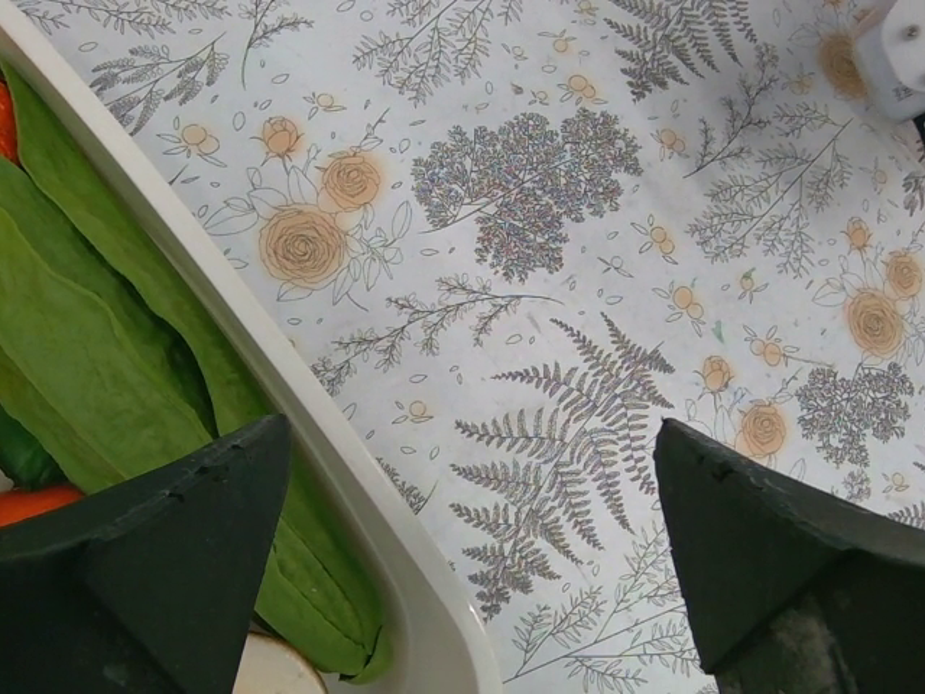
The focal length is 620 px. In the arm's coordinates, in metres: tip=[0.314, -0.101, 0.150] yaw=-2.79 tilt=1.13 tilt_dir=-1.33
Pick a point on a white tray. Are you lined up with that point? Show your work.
White tray: pixel (441, 649)
Spot straight below the gripper: (399, 466)
Gap right in the image ≈ 0.011 m
Gap up in the image ≈ -0.067 m
Image right, in the arm's axes = (cos(yaw), sin(yaw)) = (cos(-2.79), sin(-2.79)) = (-0.939, -0.344)
Image up, in the arm's axes = (-sin(yaw), cos(yaw)) = (0.344, -0.939)
Move = gap right × image right + gap up × image up = 0.011 × (-0.939, -0.344) + (-0.067) × (0.344, -0.939) = (-0.033, 0.059) m
Goal = tip + move = (0.314, -0.101) + (-0.033, 0.059) = (0.281, -0.042) m
Distance to move = √((-0.033)² + 0.059²) = 0.068 m
Lined up (within 0.02 m)? 0.068 ≥ 0.02, so no
